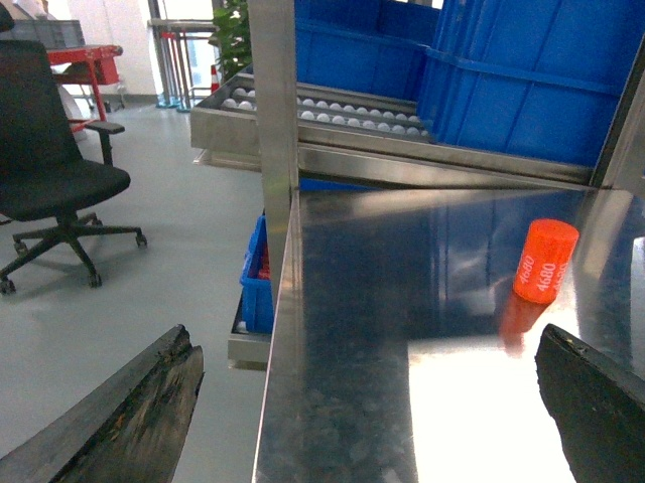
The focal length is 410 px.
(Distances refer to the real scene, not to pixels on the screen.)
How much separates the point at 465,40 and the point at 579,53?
0.205 m

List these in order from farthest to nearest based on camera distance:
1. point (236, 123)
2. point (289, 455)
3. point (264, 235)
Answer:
point (264, 235), point (236, 123), point (289, 455)

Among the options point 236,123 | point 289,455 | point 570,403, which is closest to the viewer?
point 570,403

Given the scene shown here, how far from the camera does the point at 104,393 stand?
0.237ft

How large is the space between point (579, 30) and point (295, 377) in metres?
0.765

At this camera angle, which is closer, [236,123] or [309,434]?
[309,434]

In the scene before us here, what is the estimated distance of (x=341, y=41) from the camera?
3.657 ft

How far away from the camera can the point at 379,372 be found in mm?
357

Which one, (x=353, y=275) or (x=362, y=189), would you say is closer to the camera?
(x=353, y=275)

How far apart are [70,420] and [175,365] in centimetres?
2.3

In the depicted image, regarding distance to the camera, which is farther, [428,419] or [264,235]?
[264,235]

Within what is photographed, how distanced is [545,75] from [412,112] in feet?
1.486

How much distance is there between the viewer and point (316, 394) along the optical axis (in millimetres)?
333

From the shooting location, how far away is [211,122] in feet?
2.328

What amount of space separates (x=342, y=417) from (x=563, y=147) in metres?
0.750

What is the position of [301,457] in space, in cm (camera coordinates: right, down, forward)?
(-2.1, 14.6, 28.3)

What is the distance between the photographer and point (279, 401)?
0.324 metres

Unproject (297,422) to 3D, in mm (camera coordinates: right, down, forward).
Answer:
(-26, 132, 308)

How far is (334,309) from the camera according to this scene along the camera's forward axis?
0.436m

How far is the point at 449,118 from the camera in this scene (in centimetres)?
79.0

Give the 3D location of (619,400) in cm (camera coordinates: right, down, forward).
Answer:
(5.2, 2.7, 7.3)

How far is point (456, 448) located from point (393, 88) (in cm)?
110.8

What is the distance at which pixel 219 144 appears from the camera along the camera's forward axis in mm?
732
